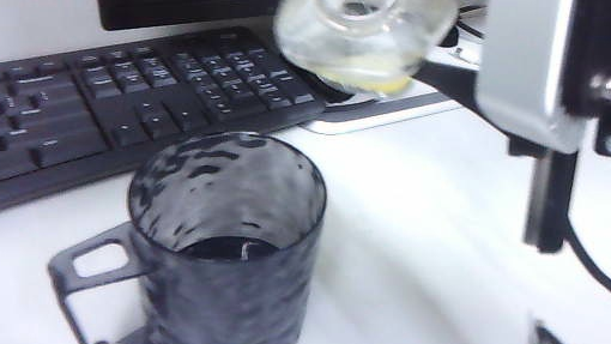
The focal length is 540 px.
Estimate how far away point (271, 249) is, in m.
0.273
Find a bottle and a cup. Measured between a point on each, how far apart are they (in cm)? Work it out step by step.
Bottle: at (368, 5), depth ~ 19.0 cm
Cup: at (218, 239), depth ~ 27.3 cm
Gap in the image plane ~ 12.4 cm
Depth gap = 27.3 - 19.0 = 8.3 cm
Total distance = sqrt(gap in the image plane**2 + depth gap**2) = sqrt(12.4**2 + 8.3**2) = 14.9 cm
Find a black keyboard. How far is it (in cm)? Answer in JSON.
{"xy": [72, 119], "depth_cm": 34.0}
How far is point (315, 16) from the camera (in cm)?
18.8
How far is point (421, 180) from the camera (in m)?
0.391
